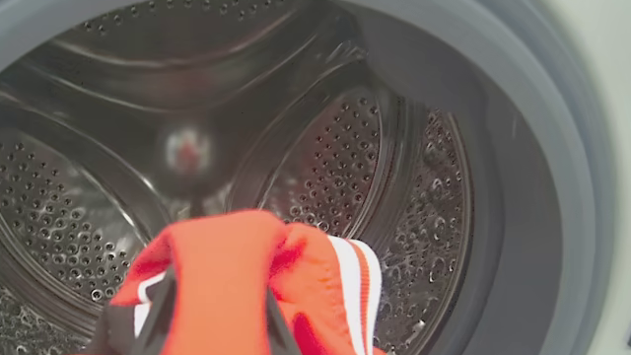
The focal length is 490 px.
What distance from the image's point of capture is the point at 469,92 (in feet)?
0.612

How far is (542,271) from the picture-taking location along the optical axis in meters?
0.213

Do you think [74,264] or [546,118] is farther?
[74,264]

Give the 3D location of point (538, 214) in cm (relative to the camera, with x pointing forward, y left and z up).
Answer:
(20.4, -8.3, -1.5)

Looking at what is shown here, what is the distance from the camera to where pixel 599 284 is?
211 mm

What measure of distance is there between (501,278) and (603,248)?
0.142ft

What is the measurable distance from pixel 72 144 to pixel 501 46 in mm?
393

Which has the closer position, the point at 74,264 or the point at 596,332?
the point at 596,332

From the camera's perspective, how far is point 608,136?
19.0 cm

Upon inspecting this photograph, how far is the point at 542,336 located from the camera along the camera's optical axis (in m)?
0.220

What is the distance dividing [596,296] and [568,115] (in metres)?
0.082

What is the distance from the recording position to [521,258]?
0.728 feet

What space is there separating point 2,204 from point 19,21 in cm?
37.5

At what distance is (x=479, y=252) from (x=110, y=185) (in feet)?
1.150

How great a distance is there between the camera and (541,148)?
0.592ft

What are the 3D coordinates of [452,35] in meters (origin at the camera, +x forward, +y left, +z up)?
(0.154, -0.039, 0.042)

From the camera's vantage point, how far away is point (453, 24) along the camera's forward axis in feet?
0.501

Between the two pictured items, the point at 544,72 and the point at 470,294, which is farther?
the point at 470,294

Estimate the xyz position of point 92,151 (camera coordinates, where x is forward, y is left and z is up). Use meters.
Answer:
(0.438, 0.215, 0.025)

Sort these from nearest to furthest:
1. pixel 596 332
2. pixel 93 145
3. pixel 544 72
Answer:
pixel 544 72 < pixel 596 332 < pixel 93 145

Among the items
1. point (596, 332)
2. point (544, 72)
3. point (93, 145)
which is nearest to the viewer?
point (544, 72)

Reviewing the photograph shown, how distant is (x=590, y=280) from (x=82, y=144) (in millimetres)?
402

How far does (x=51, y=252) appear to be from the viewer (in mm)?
446
